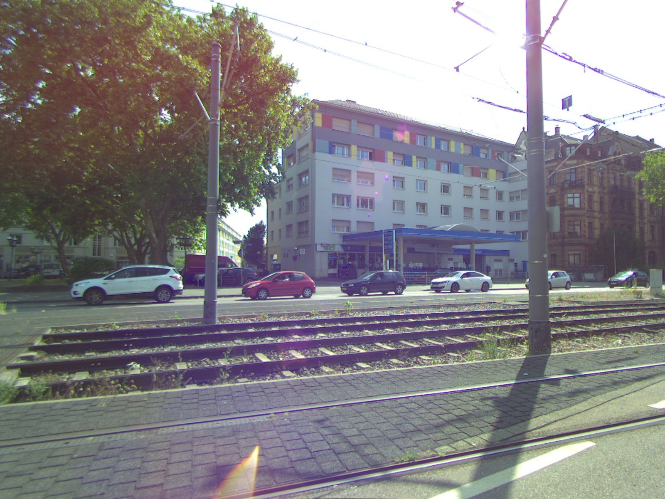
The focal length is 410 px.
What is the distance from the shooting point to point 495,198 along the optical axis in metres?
58.5

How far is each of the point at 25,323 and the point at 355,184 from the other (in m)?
39.9

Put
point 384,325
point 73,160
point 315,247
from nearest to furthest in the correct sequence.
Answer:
point 384,325
point 73,160
point 315,247

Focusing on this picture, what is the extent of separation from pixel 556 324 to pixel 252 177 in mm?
22949

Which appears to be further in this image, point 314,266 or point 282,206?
point 282,206

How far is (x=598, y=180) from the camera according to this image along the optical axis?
55637 mm

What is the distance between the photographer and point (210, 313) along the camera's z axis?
11458 millimetres

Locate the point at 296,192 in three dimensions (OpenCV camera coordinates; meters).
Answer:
(-4.26, -6.49, 48.70)

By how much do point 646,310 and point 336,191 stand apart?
3536cm

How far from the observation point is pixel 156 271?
18913 mm

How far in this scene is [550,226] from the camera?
717 centimetres

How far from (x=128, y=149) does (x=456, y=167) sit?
135ft

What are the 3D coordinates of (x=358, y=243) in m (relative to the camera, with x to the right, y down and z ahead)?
(3.07, -0.69, 47.39)

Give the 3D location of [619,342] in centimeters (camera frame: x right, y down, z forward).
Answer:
(580, 181, 804)

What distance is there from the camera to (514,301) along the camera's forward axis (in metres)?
17.2

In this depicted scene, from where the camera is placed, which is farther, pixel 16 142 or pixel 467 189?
pixel 467 189

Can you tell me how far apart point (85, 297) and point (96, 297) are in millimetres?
381

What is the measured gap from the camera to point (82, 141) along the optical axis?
3131cm

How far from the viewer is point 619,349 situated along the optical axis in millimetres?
6853

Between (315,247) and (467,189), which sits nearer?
(315,247)

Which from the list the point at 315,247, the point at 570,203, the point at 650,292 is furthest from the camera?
the point at 570,203

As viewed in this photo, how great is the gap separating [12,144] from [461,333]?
2482 centimetres

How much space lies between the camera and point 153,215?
30053 mm
